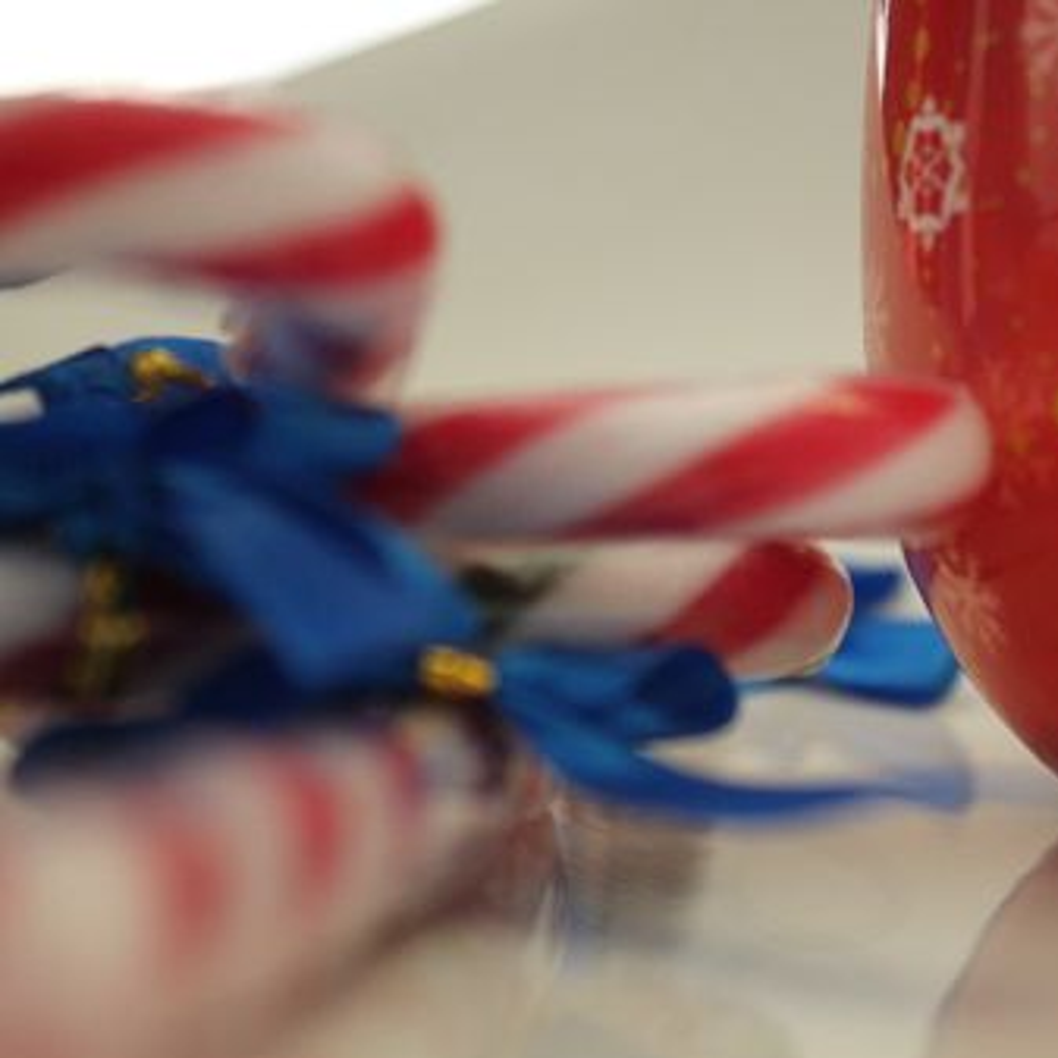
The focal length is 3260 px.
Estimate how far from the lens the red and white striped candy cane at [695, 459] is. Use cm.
23.2 cm
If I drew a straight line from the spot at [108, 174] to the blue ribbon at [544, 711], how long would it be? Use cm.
4.9 cm
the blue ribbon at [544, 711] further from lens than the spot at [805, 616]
nope
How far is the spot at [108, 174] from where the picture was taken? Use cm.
21.3 cm
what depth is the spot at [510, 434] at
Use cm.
23.4 cm
